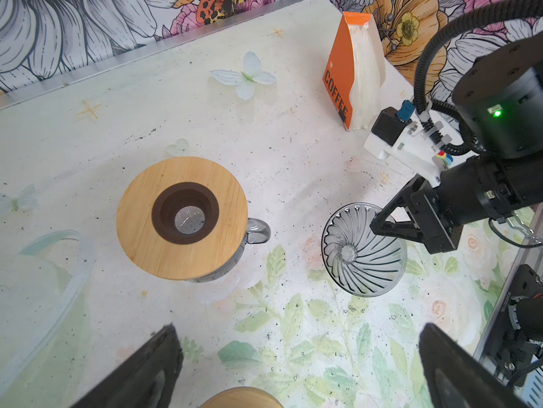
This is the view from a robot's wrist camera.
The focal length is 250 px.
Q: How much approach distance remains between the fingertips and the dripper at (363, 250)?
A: 0.218 metres
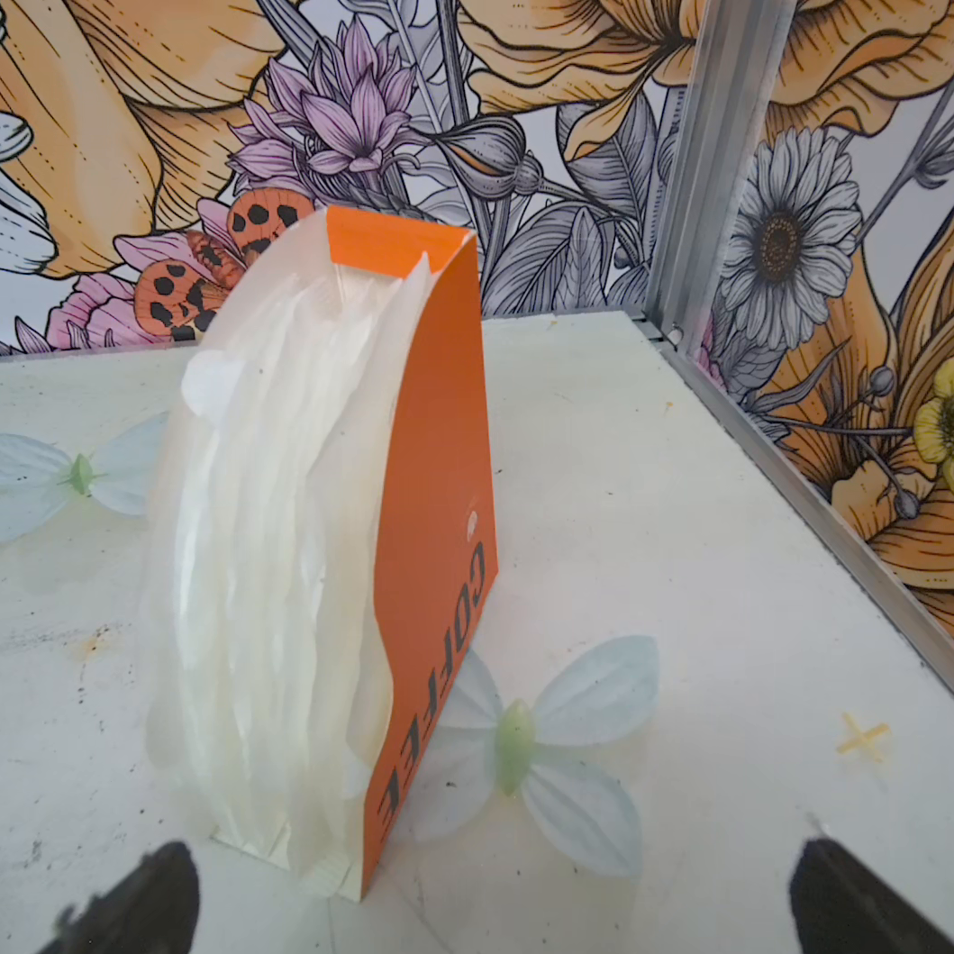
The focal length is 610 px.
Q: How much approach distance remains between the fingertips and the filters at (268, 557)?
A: 0.064 metres
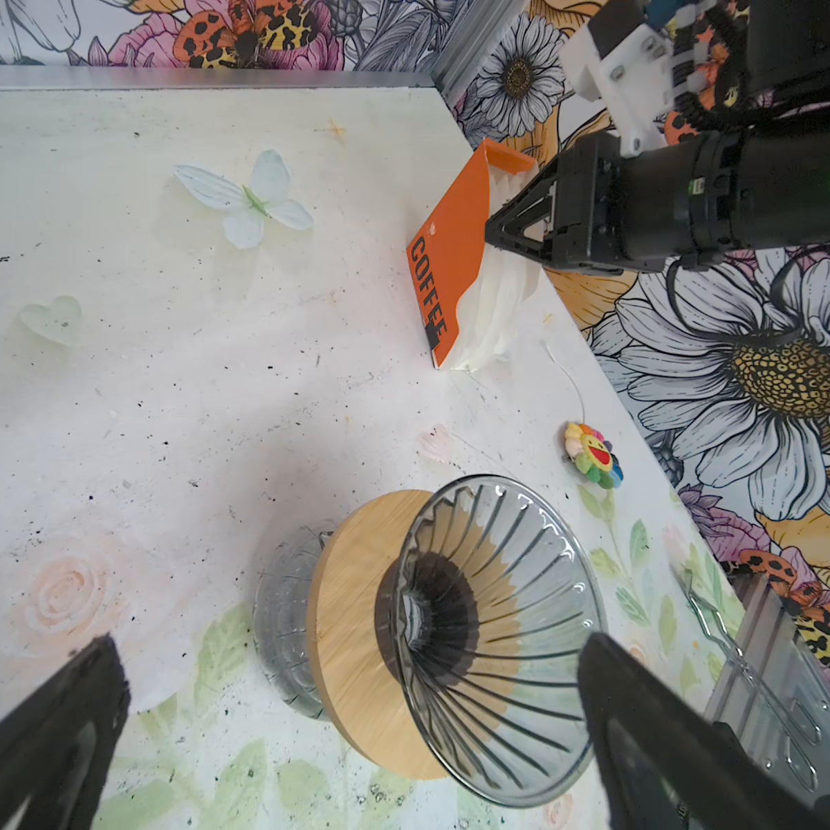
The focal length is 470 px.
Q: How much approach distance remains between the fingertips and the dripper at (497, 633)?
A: 0.095 metres
